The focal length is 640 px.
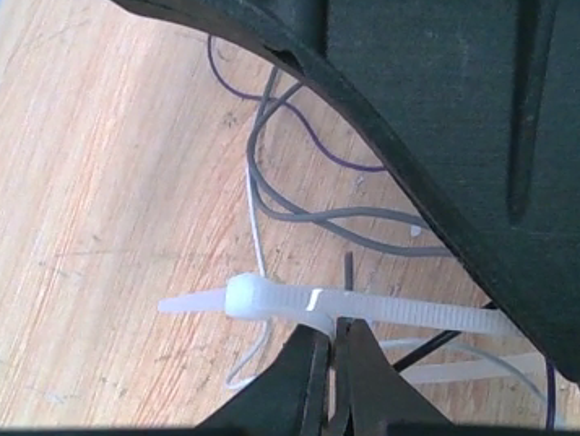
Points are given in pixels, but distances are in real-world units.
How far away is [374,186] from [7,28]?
1.350 feet

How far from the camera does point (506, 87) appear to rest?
102 millimetres

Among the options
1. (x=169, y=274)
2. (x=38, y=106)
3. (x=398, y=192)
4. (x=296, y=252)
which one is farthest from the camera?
(x=38, y=106)

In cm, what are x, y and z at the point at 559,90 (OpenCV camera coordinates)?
(4.3, -2.0, 10.0)

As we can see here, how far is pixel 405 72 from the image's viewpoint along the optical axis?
103 mm

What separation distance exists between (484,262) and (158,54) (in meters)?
0.303

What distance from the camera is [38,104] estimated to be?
448 millimetres

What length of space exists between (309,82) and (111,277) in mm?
249

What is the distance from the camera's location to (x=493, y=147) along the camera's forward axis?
0.104 metres

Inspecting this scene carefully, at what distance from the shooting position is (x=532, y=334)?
0.357ft

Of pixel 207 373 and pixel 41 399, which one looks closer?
pixel 207 373

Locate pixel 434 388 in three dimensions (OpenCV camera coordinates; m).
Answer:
(0.046, 0.054, 0.196)

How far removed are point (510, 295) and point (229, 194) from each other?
7.74 inches

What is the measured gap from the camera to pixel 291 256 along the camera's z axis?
254mm

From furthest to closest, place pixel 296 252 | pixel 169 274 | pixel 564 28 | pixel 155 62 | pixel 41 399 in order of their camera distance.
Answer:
1. pixel 155 62
2. pixel 41 399
3. pixel 169 274
4. pixel 296 252
5. pixel 564 28

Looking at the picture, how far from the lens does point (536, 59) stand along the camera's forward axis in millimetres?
96

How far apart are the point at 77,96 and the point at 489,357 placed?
0.324 m

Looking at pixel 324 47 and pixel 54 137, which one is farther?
pixel 54 137

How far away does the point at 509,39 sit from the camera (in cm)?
10.1

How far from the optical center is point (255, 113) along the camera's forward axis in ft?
0.983

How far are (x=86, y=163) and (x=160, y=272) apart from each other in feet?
0.367

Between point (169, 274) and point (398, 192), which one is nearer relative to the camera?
point (398, 192)

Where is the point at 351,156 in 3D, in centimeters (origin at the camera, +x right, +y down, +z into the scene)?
(2.5, -2.4, 25.3)
